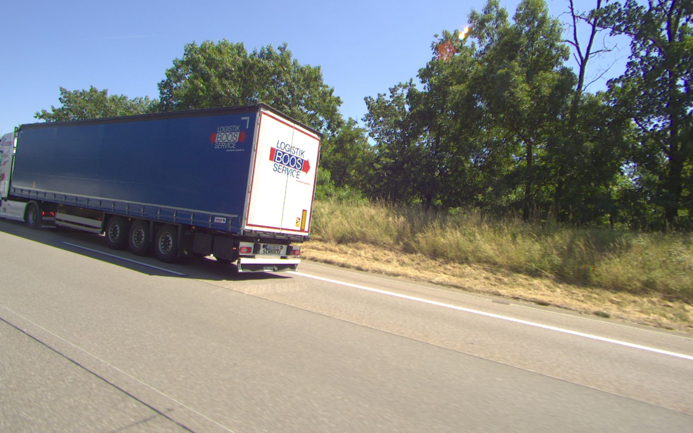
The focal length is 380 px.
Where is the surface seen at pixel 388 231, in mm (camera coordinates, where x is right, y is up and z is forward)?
(1960, -691, 17890)

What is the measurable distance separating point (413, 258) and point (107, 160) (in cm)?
1149

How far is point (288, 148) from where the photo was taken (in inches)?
341

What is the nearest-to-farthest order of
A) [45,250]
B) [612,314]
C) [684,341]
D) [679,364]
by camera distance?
1. [679,364]
2. [684,341]
3. [45,250]
4. [612,314]

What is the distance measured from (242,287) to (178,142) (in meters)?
4.54

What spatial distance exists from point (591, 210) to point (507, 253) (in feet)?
32.2

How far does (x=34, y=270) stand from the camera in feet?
24.0

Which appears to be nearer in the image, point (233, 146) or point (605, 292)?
point (233, 146)

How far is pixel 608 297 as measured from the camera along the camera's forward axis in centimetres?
1211

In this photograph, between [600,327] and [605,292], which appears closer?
[600,327]

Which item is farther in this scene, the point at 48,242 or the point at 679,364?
the point at 48,242

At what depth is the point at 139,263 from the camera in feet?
32.0

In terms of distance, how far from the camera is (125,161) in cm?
1163

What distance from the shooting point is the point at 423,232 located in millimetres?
16970

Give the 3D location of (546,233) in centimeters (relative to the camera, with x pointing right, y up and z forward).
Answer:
(816, -66, 1577)

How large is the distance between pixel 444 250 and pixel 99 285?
12.4 metres

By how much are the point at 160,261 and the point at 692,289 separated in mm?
15725

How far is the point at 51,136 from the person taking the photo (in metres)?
14.2

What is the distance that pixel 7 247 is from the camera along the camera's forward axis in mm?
9537

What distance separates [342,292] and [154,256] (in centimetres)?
538

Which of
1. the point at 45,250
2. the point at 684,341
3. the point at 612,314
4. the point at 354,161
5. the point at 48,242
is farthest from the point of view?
the point at 354,161

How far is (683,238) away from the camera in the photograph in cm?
1398

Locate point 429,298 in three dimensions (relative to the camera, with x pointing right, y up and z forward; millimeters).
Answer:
(2246, -2156, 10388)
